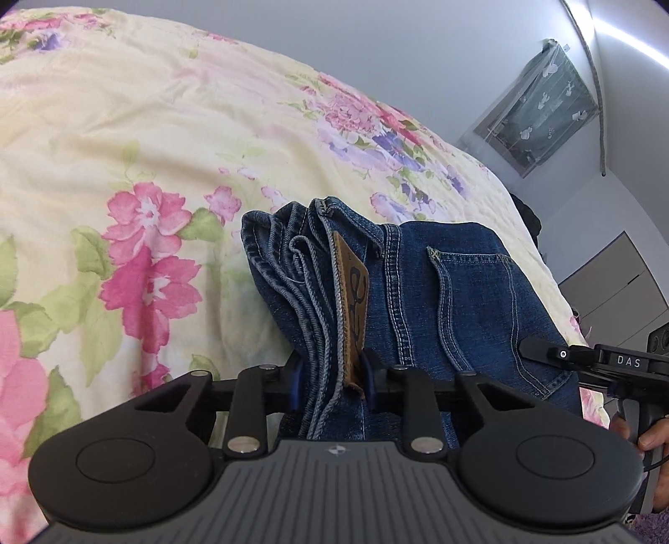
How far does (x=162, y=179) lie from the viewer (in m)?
0.217

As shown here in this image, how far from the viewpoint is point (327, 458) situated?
57 mm

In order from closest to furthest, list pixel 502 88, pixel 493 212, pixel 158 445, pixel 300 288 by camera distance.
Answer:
pixel 158 445 → pixel 300 288 → pixel 493 212 → pixel 502 88

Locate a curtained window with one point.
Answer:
(544, 109)

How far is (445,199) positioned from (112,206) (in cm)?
48.5

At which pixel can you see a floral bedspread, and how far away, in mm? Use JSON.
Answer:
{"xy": [126, 146], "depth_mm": 206}

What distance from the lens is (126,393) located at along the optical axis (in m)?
0.125

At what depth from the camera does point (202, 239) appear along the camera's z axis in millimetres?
215

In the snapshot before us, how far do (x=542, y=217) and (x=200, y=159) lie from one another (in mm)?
3321

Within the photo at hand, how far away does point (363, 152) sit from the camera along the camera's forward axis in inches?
17.12

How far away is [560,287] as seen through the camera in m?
2.530

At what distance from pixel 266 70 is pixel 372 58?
4.464ft

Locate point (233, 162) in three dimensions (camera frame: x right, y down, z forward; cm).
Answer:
(-9.7, -11.0, 27.2)

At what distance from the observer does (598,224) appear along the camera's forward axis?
7.314 feet

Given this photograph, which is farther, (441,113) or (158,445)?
(441,113)

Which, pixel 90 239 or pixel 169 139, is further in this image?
pixel 169 139

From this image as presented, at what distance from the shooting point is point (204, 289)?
0.194 metres

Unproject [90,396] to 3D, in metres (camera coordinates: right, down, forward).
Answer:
(-0.126, 0.060, 0.115)

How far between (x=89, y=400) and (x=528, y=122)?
2.691 m
